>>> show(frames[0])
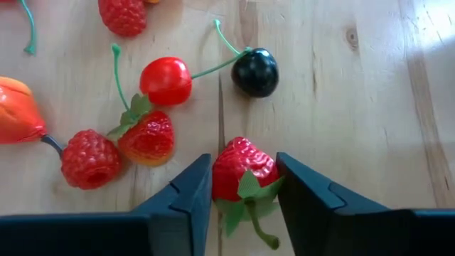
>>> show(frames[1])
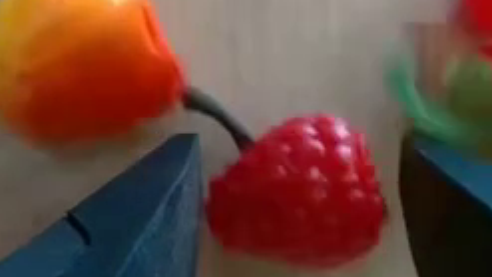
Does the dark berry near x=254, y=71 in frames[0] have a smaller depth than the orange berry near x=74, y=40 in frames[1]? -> No
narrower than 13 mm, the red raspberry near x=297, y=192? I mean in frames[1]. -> No
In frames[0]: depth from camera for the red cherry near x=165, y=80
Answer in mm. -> ~106 mm
